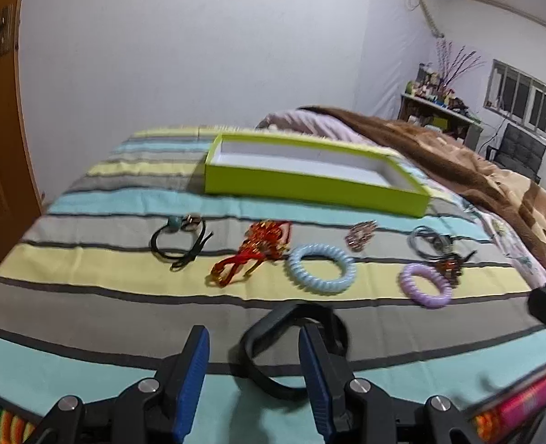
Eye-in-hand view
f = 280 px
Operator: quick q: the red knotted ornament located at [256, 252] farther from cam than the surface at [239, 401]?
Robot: yes
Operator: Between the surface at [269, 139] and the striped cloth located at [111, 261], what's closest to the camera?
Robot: striped cloth located at [111, 261]
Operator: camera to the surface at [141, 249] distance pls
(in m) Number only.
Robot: 0.205
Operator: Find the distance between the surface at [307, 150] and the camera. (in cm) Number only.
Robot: 42.7
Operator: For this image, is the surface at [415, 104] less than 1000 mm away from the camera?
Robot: no
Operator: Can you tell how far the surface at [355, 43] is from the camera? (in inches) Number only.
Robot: 63.6
